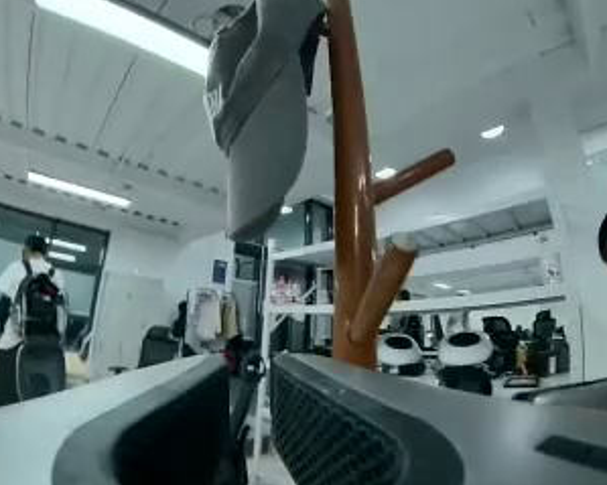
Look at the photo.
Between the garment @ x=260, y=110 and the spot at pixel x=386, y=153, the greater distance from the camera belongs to the spot at pixel x=386, y=153.
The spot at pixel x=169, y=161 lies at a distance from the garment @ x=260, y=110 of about 11 feet.
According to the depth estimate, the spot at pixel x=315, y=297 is 9 feet from the camera.
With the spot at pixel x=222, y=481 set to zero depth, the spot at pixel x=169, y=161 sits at 5 feet.
